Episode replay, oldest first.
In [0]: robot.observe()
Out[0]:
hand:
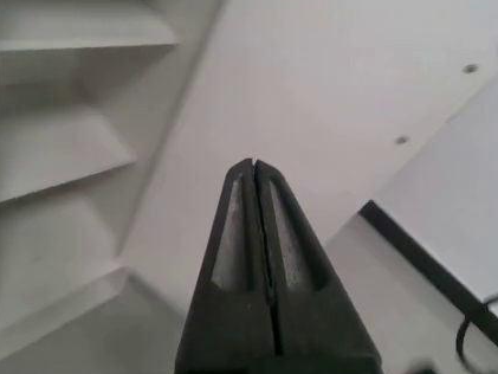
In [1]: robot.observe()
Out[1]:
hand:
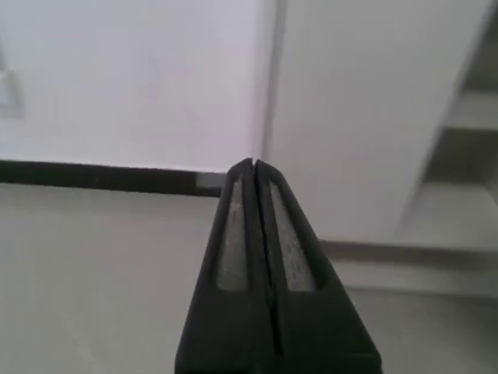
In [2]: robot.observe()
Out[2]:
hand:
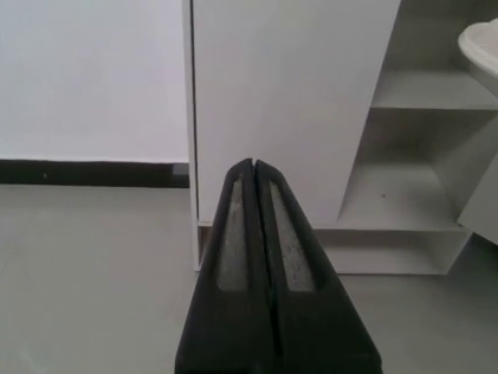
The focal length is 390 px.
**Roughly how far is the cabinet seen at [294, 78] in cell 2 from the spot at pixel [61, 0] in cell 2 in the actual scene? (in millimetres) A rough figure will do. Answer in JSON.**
{"result_mm": 436}

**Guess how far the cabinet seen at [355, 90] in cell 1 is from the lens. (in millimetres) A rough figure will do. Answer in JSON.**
{"result_mm": 485}

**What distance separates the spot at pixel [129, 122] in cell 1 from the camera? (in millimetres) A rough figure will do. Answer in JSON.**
{"result_mm": 775}

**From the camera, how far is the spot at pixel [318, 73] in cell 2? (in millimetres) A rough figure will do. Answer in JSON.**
{"result_mm": 463}

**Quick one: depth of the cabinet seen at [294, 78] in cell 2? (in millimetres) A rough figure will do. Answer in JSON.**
{"result_mm": 464}

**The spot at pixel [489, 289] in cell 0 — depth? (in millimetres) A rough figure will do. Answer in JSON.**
{"result_mm": 1172}

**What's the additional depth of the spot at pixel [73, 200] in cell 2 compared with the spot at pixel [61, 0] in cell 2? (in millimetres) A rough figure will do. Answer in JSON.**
{"result_mm": 164}

